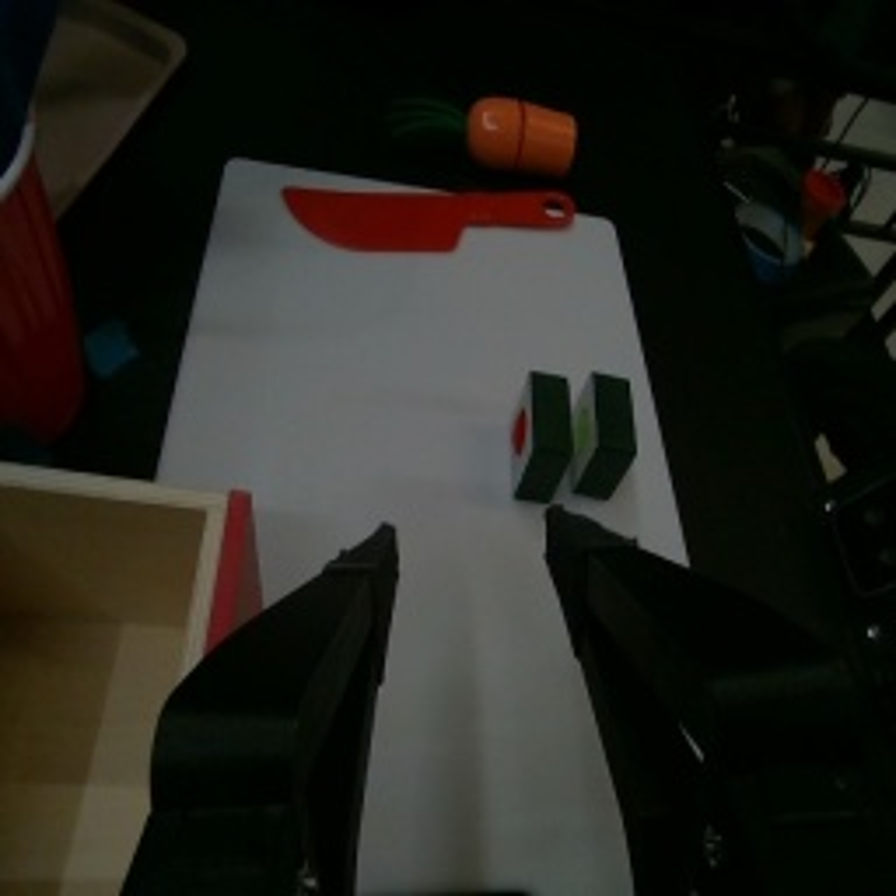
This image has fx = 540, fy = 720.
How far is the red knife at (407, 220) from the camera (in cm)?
34.9
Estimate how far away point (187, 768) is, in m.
0.070
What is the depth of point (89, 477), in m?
0.146
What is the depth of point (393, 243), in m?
0.326
